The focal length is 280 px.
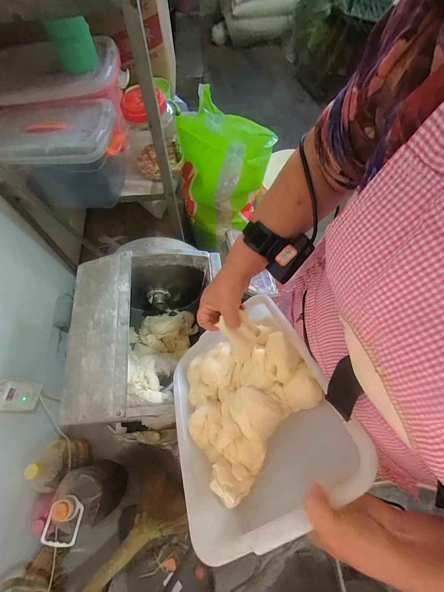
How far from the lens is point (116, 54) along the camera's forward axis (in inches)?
29.93

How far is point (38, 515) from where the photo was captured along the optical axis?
2.778ft

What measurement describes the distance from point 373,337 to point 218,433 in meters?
0.326

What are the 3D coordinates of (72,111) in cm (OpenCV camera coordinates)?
(-40.3, -49.5, 71.3)

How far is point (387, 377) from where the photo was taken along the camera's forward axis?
0.209 meters

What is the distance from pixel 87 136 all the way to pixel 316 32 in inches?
90.38

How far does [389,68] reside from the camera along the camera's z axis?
18.7 centimetres

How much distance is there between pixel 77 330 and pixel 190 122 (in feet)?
2.273

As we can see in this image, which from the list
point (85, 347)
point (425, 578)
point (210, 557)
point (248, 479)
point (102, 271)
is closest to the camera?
point (425, 578)

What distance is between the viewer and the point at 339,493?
29.4 cm

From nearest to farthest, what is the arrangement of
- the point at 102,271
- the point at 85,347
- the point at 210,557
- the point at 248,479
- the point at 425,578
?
the point at 425,578 < the point at 210,557 < the point at 248,479 < the point at 85,347 < the point at 102,271

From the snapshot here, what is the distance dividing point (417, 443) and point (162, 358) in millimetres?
653

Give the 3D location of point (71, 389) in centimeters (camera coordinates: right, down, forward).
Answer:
(-34.2, 21.1, 61.0)

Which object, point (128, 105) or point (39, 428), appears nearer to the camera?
point (128, 105)

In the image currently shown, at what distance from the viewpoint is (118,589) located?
0.923 metres

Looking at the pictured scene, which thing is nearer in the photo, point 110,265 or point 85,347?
point 85,347

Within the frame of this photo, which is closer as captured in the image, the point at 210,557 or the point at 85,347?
the point at 210,557

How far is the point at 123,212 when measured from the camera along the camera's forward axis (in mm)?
1265

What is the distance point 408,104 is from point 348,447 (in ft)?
1.336

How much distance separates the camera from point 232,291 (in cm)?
40.6

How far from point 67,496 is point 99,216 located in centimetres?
104.9

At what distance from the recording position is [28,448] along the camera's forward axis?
85.6cm

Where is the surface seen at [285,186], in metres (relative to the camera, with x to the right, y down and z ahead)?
(0.085, -0.150, 0.376)
